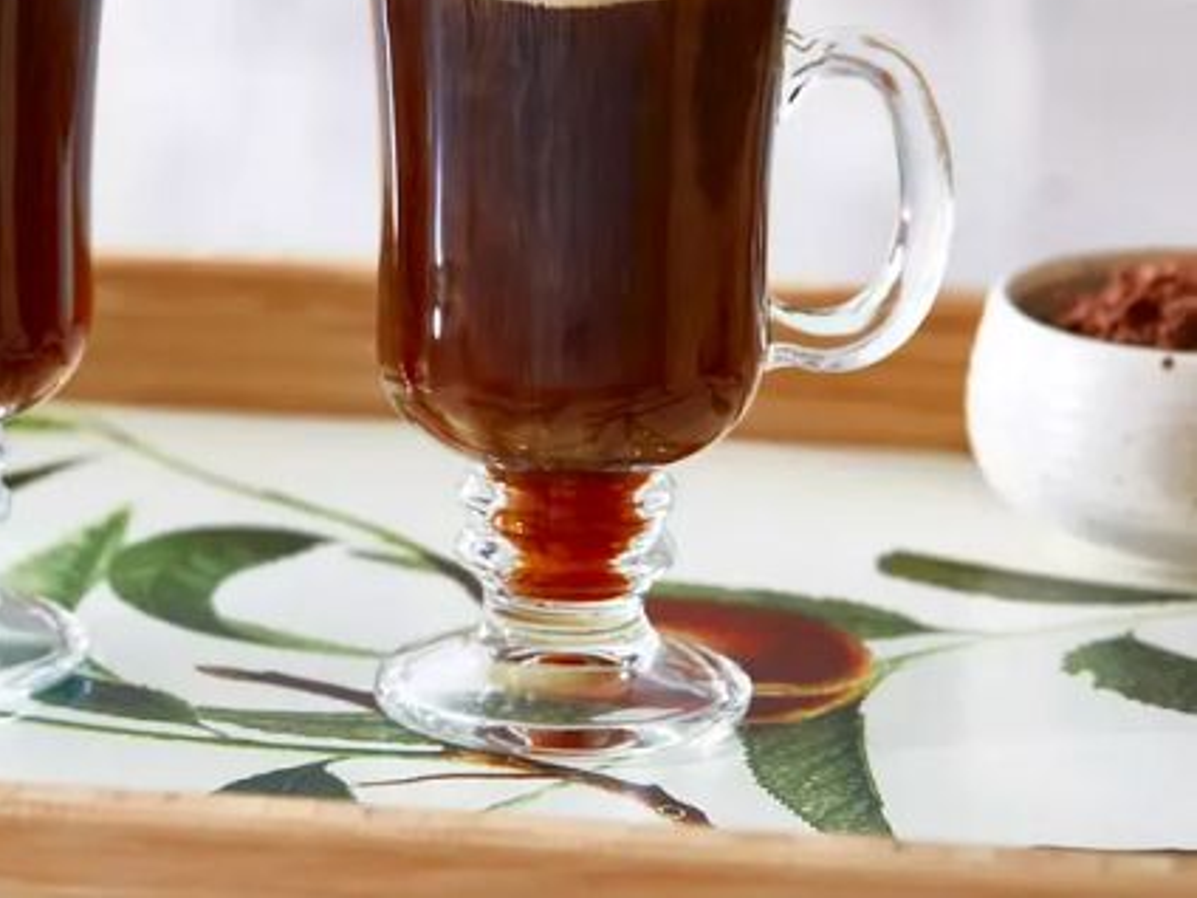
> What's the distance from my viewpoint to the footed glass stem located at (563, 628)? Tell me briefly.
Somewhere near 38.8 in.
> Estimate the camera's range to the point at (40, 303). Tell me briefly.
39.1 in.
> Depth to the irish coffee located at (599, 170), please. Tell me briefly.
The camera is 37.3 in from the irish coffee located at (599, 170).
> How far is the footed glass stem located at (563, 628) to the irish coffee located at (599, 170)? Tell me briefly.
That's roughly 3.4 in.
